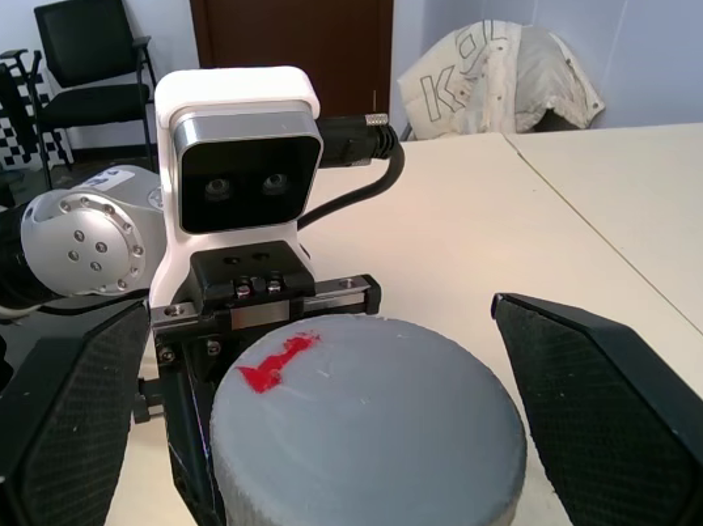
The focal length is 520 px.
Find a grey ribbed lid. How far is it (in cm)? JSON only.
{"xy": [372, 467], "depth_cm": 7.2}
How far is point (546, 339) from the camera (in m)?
0.085
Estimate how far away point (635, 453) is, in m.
0.063
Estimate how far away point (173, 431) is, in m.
0.131
